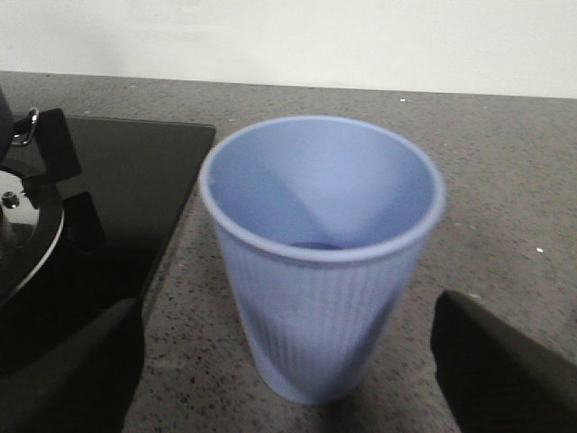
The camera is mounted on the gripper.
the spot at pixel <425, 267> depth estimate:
26.9 centimetres.
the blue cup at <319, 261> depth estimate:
12.6 centimetres.
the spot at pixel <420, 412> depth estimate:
19.9 centimetres.
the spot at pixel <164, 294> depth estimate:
24.7 centimetres.
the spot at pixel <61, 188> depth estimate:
31.6 centimetres.
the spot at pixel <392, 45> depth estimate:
44.5 centimetres.
